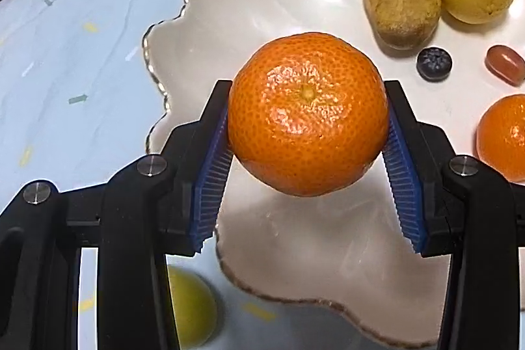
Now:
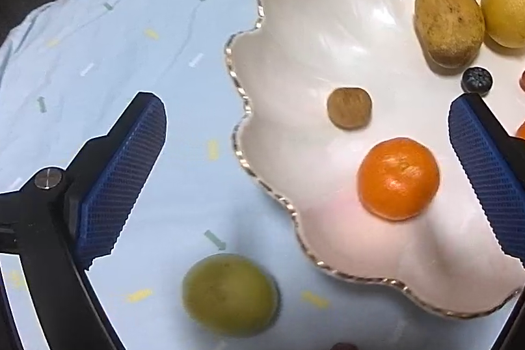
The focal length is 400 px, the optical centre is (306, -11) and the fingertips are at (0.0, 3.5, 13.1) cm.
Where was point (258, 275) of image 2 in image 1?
[194, 286]
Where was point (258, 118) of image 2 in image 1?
[179, 116]
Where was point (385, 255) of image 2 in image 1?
[320, 271]
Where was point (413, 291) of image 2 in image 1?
[355, 315]
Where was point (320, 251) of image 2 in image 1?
[240, 270]
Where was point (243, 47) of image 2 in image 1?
[163, 39]
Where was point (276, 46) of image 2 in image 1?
[205, 34]
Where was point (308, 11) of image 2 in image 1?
out of view
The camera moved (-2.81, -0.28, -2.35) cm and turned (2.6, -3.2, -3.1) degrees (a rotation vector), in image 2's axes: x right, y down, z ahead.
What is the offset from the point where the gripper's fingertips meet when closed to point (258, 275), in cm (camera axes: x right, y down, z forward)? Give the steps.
Match in image 1: (194, 286)
Lens distortion: too large to triangulate
Depth by eye ~ 15.6 cm
Right of the camera ~ -2.3 cm
Down from the camera ~ 13.8 cm
Offset = (right, down, depth) - fingertips = (-2.3, 13.8, 15.6) - (0.0, 3.5, 13.1) = (-2.3, 10.3, 2.5) cm
Between the fingers? no
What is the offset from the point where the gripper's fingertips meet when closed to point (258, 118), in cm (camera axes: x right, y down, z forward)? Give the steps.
Match in image 1: (179, 116)
Lens distortion: too large to triangulate
Depth by eye ~ 20.0 cm
Right of the camera ~ -2.5 cm
Down from the camera ~ 6.7 cm
Offset = (right, down, depth) - fingertips = (-2.5, 6.7, 20.0) - (0.0, 3.5, 13.1) = (-2.5, 3.2, 6.9) cm
Between the fingers? no
